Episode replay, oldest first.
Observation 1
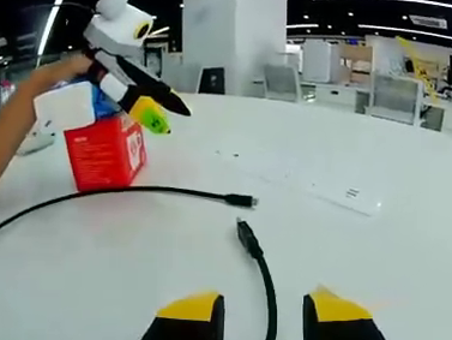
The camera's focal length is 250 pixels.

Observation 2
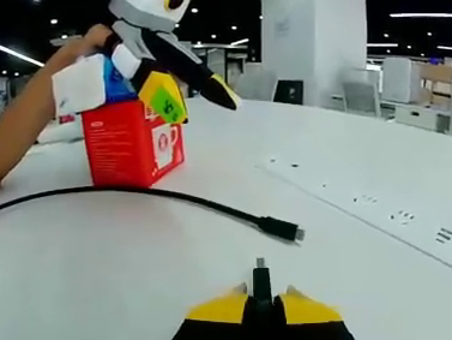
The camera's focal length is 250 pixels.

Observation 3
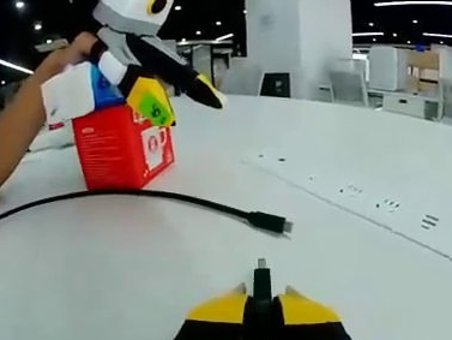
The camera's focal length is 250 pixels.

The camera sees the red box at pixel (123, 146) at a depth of twenty-five centimetres.
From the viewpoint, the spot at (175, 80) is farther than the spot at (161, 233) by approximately nine centimetres.
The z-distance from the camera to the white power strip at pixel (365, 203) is twenty centimetres.
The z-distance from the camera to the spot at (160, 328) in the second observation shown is ten centimetres.
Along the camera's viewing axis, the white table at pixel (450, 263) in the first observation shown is fifteen centimetres out.
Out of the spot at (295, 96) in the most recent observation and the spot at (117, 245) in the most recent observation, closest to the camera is the spot at (117, 245) in the most recent observation.
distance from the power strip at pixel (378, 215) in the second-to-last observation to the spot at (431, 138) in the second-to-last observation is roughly forty-nine centimetres
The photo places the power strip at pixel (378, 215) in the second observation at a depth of eighteen centimetres.
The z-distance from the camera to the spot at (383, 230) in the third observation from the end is twenty-one centimetres.
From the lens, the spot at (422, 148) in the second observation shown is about thirty-eight centimetres away.
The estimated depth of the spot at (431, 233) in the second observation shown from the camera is fourteen centimetres.
